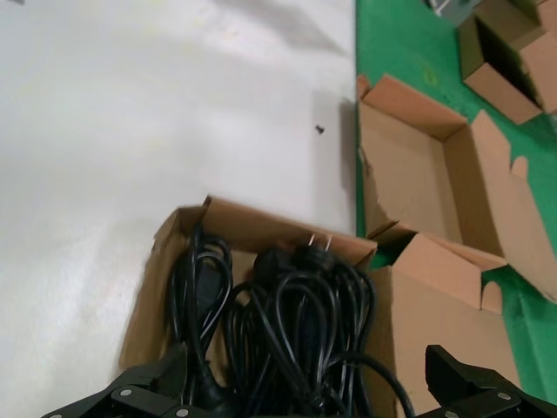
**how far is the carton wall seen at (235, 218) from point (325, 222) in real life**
5.6 inches

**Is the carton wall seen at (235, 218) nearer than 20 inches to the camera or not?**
yes

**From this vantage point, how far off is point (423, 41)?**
28.8 inches

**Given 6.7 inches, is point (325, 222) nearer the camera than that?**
no

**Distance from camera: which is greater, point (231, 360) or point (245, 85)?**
point (245, 85)

